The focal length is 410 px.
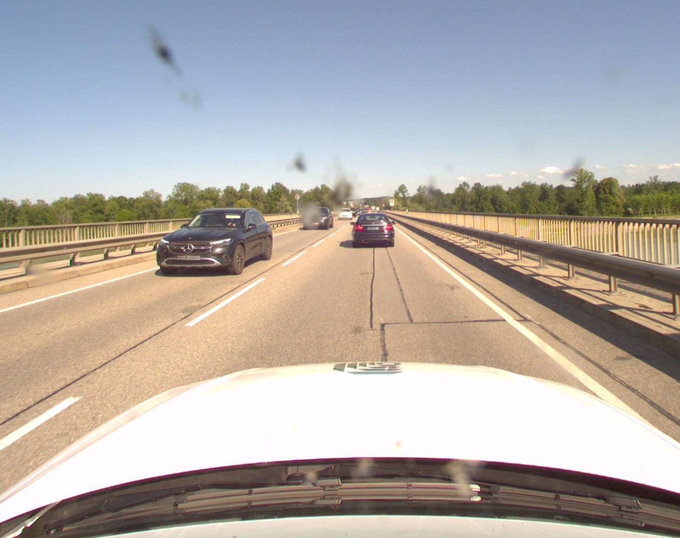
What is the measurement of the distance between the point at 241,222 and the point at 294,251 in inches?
147

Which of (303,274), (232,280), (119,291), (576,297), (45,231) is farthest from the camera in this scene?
(45,231)

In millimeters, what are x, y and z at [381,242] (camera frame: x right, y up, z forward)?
(1606, 1022, 15550)

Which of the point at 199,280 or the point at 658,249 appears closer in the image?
the point at 658,249

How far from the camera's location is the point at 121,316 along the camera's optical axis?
21.2ft

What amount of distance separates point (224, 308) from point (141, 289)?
2.57 metres

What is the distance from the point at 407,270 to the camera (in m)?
10.4

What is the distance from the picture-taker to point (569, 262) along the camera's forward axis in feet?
22.1

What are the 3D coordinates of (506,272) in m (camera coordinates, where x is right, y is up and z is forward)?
(3.80, -0.07, 9.37)

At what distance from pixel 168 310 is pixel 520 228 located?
35.0 ft

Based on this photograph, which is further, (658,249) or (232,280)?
(232,280)

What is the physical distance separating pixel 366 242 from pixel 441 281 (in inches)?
277

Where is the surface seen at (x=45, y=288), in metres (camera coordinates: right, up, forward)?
(-5.72, -0.32, 8.57)

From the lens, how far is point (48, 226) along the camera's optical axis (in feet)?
37.5

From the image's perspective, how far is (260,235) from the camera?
12048mm

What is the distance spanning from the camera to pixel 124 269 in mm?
11235

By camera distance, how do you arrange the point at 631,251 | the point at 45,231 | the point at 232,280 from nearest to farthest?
the point at 631,251, the point at 232,280, the point at 45,231

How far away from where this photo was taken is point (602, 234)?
27.4ft

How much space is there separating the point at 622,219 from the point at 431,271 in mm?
4079

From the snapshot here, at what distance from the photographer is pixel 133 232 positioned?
15468mm

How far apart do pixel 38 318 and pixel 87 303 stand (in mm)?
912

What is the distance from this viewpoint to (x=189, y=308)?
674cm
